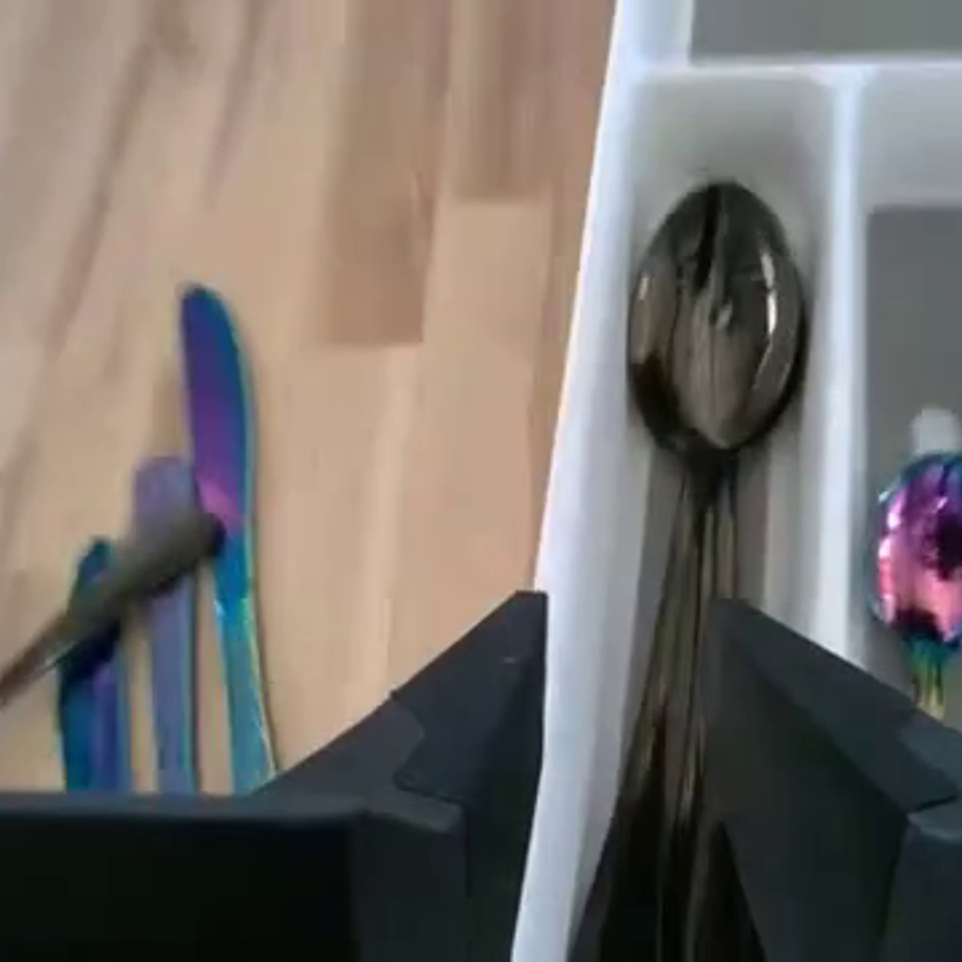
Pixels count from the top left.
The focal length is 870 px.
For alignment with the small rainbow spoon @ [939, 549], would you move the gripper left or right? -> right
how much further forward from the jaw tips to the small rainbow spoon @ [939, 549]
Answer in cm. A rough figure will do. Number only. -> 9
